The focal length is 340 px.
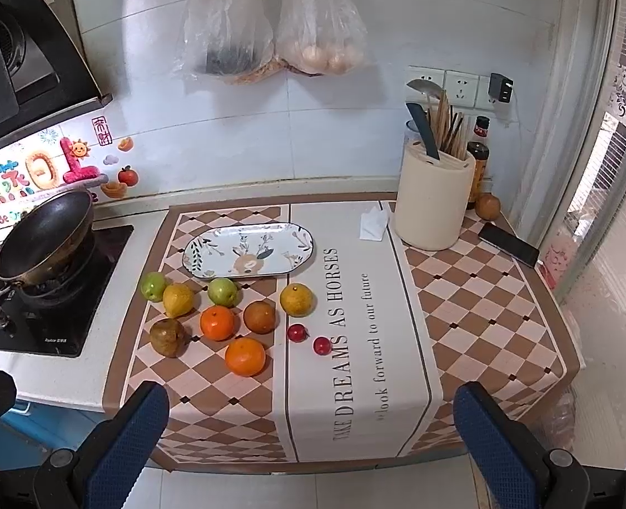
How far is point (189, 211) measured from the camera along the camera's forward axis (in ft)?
2.806

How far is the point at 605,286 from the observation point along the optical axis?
567 millimetres

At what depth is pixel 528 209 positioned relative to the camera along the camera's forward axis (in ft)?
2.483

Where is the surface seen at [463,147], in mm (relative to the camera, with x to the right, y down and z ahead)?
(301, -221, 625)

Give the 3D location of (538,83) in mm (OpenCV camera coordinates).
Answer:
(561, -445, 649)

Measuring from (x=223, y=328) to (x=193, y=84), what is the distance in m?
0.526

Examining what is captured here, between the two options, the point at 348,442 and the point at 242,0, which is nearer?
the point at 242,0

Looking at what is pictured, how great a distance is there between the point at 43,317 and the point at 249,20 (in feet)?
2.511

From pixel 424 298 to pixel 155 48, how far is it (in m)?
0.764

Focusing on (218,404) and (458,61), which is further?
(458,61)

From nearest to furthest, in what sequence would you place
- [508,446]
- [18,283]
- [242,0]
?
[508,446], [242,0], [18,283]

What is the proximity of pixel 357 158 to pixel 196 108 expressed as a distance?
0.401m

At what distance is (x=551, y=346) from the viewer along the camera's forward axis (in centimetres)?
52.2

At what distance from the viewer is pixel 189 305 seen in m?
0.595

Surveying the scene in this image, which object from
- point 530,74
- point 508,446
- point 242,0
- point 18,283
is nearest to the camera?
point 508,446

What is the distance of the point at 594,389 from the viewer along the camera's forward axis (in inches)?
24.15

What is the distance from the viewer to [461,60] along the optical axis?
2.081 ft

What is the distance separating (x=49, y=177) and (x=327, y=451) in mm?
1018

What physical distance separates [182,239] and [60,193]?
1.484 ft

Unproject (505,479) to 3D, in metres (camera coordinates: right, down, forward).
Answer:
(0.049, 0.055, 0.062)

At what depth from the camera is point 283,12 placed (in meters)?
0.535

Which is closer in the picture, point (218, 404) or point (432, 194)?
point (218, 404)

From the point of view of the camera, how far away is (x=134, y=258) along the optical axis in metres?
0.737
